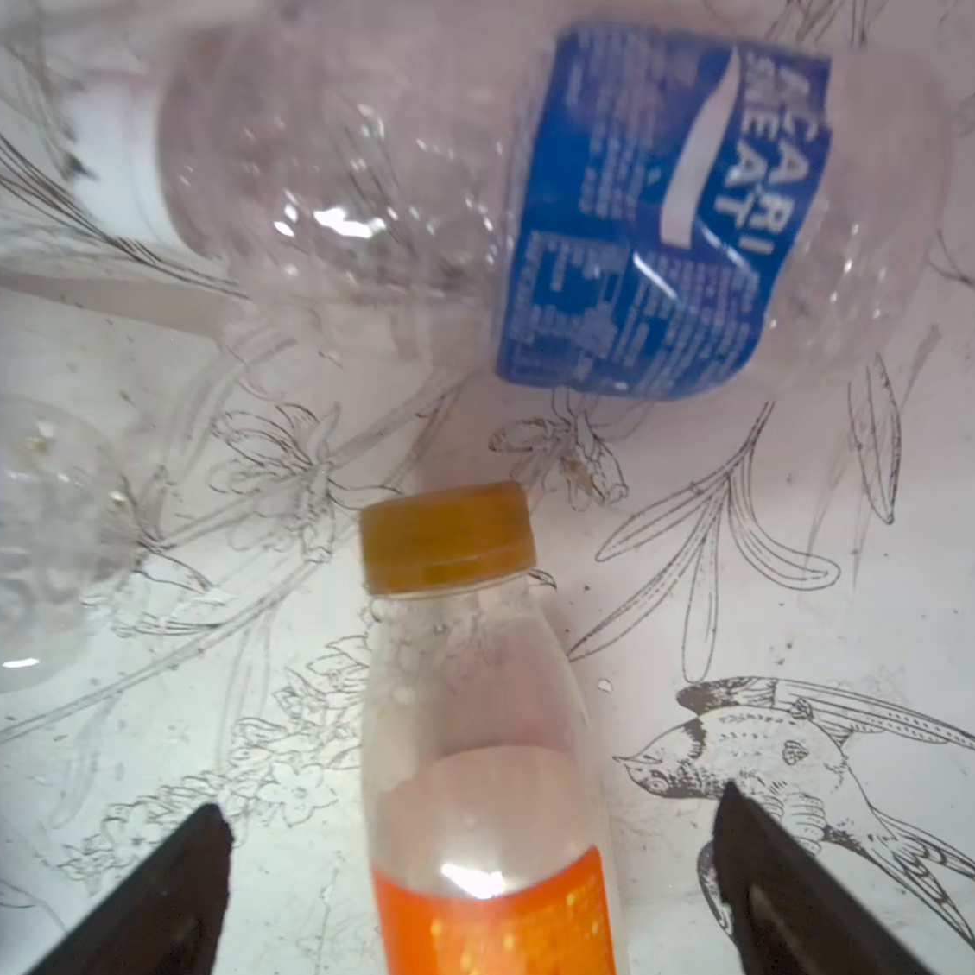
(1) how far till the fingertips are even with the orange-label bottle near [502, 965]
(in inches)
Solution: ~0.2 in.
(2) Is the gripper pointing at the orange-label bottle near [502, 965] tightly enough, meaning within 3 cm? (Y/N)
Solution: N.
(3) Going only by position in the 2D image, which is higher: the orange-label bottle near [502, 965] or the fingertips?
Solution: The fingertips.
